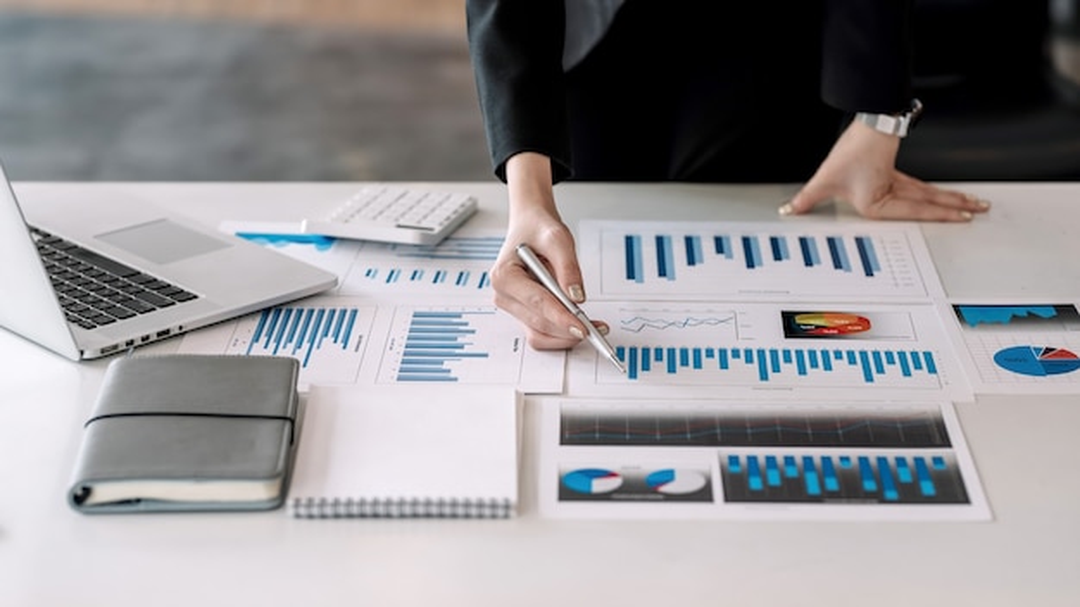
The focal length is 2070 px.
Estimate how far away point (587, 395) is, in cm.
143.2
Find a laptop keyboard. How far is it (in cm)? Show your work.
Location: (100, 285)
Edge pixels: (38, 252), (188, 300)
Span in the image = sqrt((188 - 38)^2 + (300 - 252)^2) = 157 px
Physical span: about 11.8 cm
Distance from the camera = focal length * physical span / span in the image = 2070 * 11.8 / 157 = 155.6 cm
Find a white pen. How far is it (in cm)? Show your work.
Location: (568, 304)
Edge pixels: (518, 245), (625, 371)
Span in the image = sqrt((625 - 518)^2 + (371 - 245)^2) = 165 px
Physical span: about 12.0 cm
Distance from the camera = focal length * physical span / span in the image = 2070 * 12.0 / 165 = 150.5 cm
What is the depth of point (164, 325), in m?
1.51
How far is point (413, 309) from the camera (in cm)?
155.4
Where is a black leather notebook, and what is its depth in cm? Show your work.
Location: (188, 435)
Edge pixels: (76, 463), (295, 409)
Span in the image = sqrt((295 - 76)^2 + (463 - 409)^2) = 226 px
Physical span: about 14.5 cm
Distance from the camera = focal length * physical span / span in the image = 2070 * 14.5 / 226 = 132.8 cm
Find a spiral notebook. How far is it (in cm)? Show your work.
Location: (408, 452)
Edge pixels: (295, 461), (516, 445)
Span in the image = sqrt((516 - 295)^2 + (461 - 445)^2) = 222 px
Physical span: about 14.5 cm
Distance from the camera = focal length * physical span / span in the image = 2070 * 14.5 / 222 = 135.2 cm
